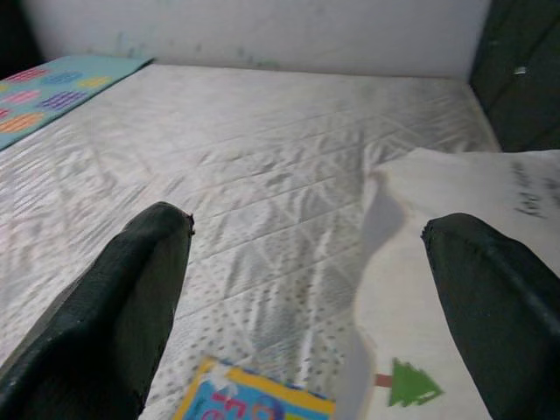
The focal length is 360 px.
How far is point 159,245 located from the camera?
0.073 meters

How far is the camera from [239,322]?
0.503 metres

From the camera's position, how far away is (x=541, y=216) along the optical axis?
0.413 m

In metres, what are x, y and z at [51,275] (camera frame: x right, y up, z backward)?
(-0.373, -0.109, -0.585)

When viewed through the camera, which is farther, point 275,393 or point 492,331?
point 275,393

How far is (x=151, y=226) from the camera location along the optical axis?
7.6cm

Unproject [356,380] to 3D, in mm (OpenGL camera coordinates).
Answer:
(76, -170, -353)

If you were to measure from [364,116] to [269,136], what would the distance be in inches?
11.23

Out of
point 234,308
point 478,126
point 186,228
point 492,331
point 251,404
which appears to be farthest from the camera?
point 478,126

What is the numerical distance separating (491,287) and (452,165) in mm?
520

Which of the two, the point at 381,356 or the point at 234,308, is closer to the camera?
the point at 381,356

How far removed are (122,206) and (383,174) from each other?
508mm

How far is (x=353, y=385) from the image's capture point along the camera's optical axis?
0.355m

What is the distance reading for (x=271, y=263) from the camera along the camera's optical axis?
1.935ft

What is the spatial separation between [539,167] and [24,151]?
1.127 meters

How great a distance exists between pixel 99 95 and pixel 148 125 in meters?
0.351

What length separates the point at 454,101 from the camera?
1058 millimetres

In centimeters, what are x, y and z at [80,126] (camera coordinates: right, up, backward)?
(-58.1, 23.9, -104.0)

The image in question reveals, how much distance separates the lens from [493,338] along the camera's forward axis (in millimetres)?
73

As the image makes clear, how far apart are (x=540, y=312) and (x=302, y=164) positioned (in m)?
0.779

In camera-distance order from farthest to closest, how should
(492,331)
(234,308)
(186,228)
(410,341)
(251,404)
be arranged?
1. (234,308)
2. (251,404)
3. (410,341)
4. (186,228)
5. (492,331)

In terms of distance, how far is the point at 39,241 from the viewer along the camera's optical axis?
2.138ft
